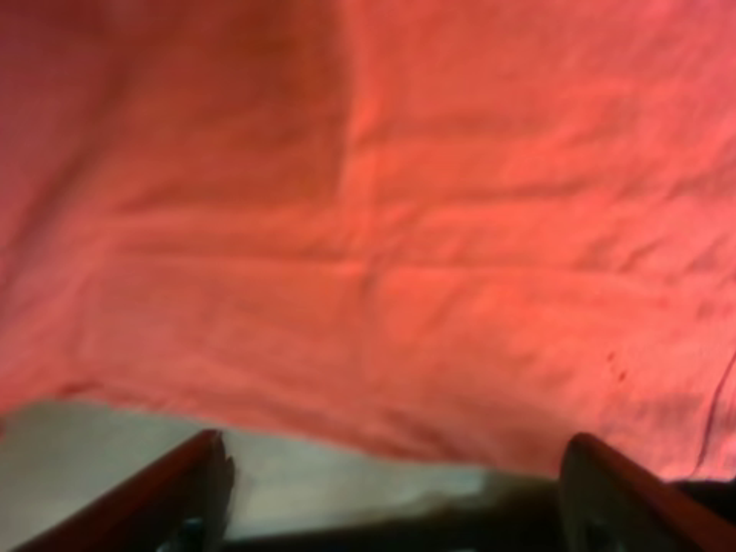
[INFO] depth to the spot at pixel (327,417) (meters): 0.27
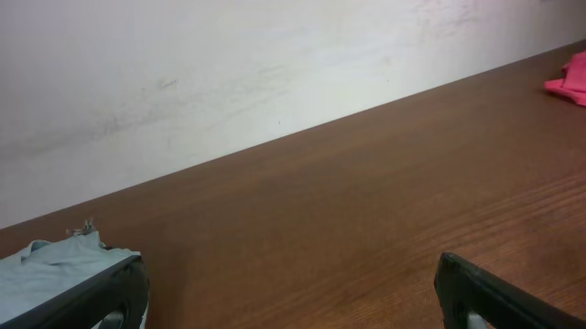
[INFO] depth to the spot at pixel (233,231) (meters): 0.40
